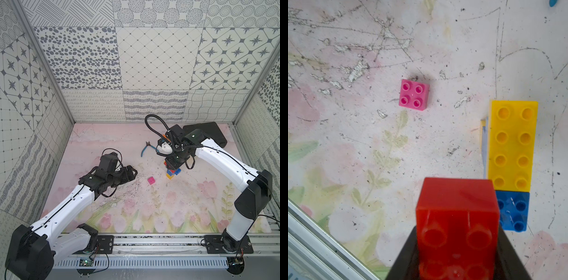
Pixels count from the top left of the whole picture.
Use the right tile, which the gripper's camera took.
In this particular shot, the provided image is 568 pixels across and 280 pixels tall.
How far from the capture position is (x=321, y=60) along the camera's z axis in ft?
0.89

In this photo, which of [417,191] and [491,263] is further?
[417,191]

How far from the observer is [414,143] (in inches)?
10.69

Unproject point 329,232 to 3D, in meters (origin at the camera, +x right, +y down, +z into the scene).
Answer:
(-0.155, 0.138, 0.339)

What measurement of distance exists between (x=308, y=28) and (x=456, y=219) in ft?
0.99

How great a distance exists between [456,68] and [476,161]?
120 millimetres

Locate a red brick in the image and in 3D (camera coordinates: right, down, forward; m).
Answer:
(457, 208), at (0.012, 0.024, 0.072)

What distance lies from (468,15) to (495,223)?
0.23m

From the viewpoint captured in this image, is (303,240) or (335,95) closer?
(335,95)

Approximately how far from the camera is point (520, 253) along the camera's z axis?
278 millimetres

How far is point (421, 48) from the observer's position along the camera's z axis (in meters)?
0.24

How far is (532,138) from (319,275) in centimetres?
40.4

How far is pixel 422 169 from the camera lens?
0.28 metres

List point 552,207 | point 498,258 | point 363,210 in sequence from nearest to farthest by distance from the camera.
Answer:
point 498,258 < point 552,207 < point 363,210

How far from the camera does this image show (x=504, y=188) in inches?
5.37

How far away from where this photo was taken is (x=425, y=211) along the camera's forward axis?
7.4 cm

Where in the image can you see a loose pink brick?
(413, 95)

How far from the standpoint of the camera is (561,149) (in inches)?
9.04

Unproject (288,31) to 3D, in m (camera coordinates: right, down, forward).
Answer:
(-0.183, -0.136, 0.271)
